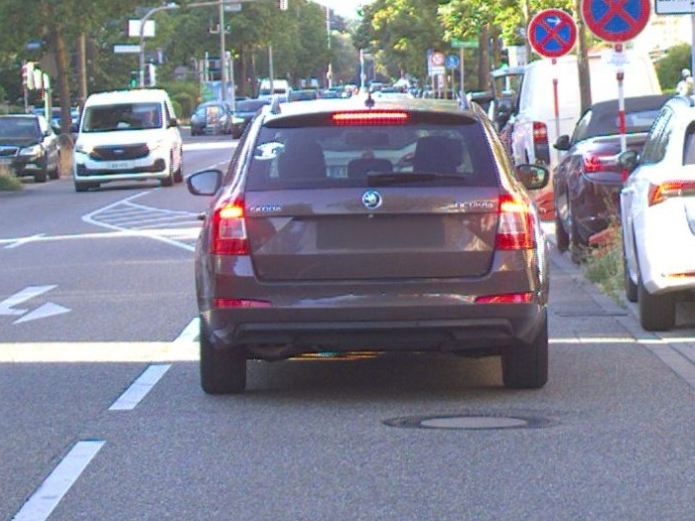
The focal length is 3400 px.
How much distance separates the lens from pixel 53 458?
14277mm

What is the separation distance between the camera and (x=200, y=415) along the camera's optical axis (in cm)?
1598

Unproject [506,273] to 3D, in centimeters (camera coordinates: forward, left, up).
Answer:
(1577, -74, -6)

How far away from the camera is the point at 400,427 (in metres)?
15.3

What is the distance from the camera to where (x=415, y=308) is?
15.6 meters

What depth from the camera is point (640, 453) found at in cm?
1419

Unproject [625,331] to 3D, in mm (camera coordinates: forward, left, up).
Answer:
(21240, -1730, -445)

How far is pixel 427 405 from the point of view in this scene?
16.4 metres

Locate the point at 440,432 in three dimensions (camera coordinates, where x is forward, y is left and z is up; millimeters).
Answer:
(15052, -412, -755)

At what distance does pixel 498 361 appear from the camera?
665 inches

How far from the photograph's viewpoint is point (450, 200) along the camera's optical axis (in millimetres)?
15704

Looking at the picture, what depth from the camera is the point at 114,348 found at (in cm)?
2078
